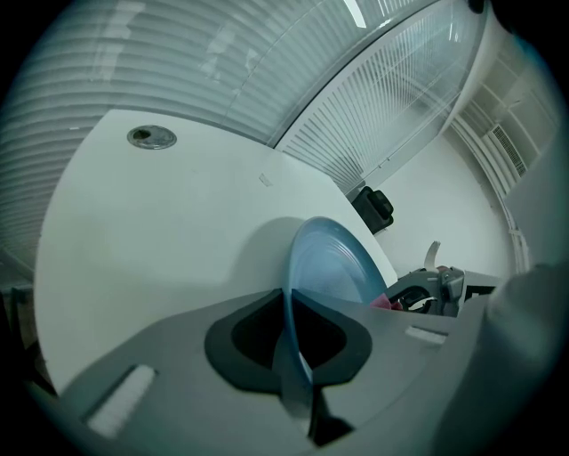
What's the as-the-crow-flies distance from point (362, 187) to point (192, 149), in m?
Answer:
1.636 m
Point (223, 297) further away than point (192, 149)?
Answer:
no
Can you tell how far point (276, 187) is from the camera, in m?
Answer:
0.229 m
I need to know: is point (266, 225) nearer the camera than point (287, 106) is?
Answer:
yes
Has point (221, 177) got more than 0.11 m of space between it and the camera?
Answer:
yes
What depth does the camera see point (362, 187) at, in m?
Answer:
1.370 m
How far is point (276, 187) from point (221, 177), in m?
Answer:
0.099 m
